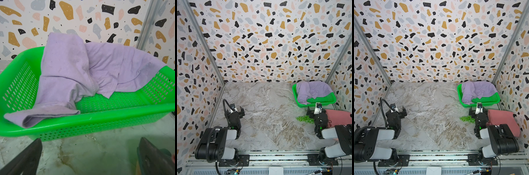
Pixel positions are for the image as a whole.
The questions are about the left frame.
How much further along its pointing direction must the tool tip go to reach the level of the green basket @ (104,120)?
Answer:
3.9 centimeters
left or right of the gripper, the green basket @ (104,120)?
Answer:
right
